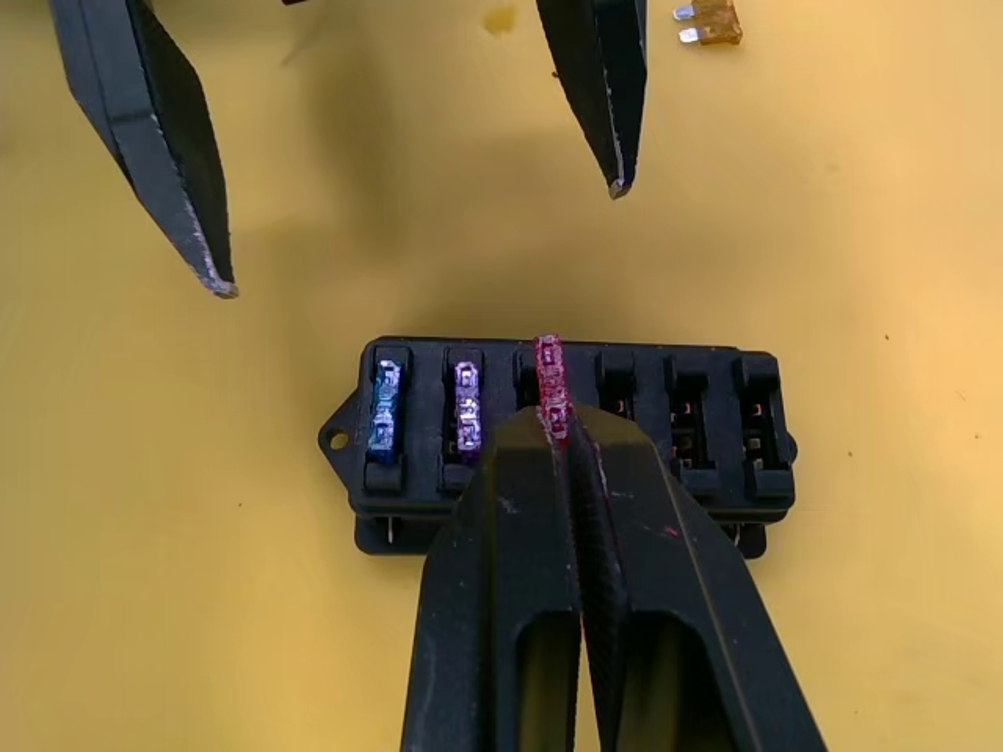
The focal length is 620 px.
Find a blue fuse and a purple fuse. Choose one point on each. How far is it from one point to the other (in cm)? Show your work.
Blue fuse: pixel (384, 415), depth ≈ 12.3 cm
Purple fuse: pixel (467, 379), depth ≈ 12.7 cm
Difference in the image plane ≈ 1.8 cm
Depth difference = 12.7 - 12.3 = 0.4 cm
Total distance = √(difference in the image plane² + depth difference²) = √(1.8² + 0.4²) = 1.8 cm
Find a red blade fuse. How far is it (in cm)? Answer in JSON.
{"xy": [712, 24], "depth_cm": 19.5}
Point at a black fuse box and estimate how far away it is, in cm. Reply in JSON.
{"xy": [709, 403], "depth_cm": 13.0}
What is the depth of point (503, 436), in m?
0.082
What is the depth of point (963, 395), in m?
0.163
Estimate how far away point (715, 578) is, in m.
0.063
